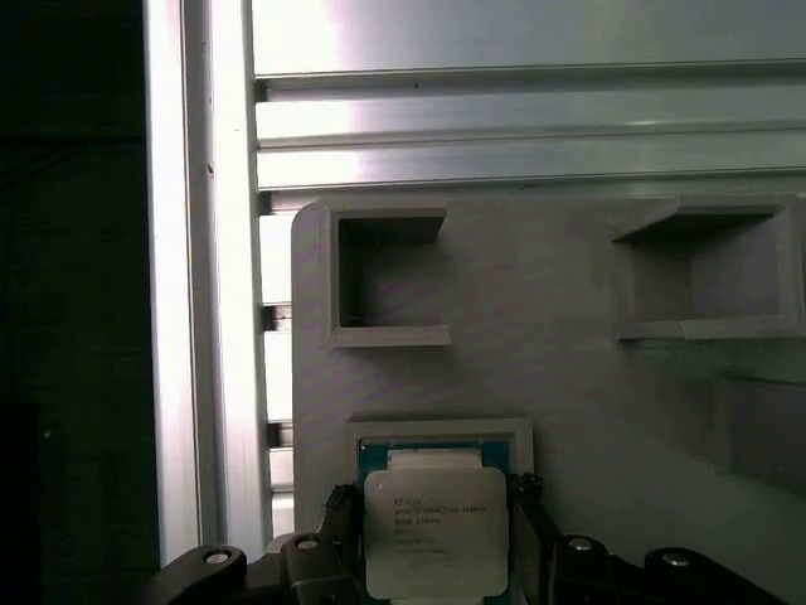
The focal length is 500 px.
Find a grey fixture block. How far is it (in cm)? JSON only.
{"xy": [712, 267], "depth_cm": 15.7}
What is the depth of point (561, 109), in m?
0.178
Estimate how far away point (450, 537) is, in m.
0.144
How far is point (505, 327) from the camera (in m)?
0.167
